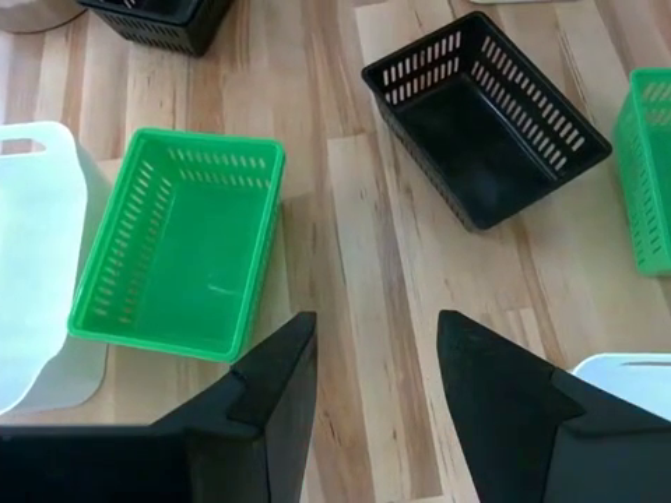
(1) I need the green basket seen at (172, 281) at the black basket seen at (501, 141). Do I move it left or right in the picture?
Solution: Right
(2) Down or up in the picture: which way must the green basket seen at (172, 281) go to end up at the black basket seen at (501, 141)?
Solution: Up
